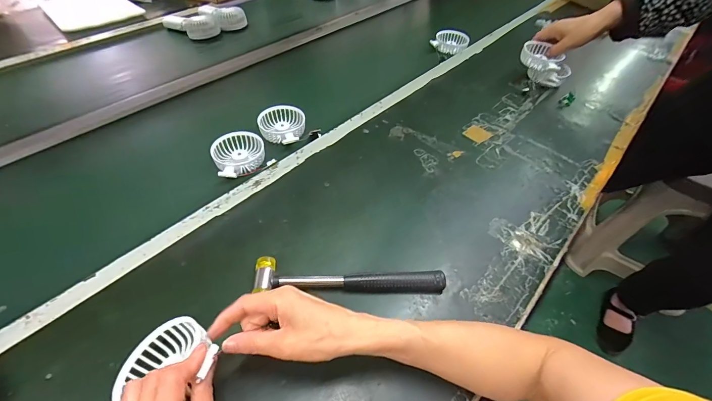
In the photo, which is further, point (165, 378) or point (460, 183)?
point (460, 183)

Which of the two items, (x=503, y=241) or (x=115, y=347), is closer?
(x=115, y=347)

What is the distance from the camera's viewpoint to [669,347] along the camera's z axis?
3.515 feet

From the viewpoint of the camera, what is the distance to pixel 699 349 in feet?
3.50

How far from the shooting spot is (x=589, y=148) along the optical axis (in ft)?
2.15

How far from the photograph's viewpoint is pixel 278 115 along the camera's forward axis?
25.85 inches

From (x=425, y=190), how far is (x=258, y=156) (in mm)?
296

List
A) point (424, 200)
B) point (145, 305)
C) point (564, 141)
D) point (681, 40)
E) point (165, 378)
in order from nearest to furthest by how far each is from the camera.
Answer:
point (165, 378), point (145, 305), point (424, 200), point (564, 141), point (681, 40)

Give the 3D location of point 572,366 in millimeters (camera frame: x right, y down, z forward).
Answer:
(193, 148, 300)

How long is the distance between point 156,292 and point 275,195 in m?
0.20

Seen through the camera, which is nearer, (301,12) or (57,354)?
(57,354)

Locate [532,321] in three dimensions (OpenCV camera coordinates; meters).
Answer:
(0.605, 0.416, 1.152)

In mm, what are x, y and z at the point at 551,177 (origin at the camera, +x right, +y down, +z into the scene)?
(345, -41, 593)

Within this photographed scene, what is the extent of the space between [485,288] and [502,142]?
317 mm

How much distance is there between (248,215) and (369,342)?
0.27 metres

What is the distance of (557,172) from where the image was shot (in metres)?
0.60

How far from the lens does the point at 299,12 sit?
1238 mm

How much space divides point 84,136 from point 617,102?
4.244 ft

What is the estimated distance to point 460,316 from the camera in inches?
16.35

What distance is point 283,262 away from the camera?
0.45 metres

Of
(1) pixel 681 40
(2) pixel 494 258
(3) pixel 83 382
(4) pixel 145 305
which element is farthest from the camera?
(1) pixel 681 40

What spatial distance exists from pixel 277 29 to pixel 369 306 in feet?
3.90

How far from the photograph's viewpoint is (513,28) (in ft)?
3.13
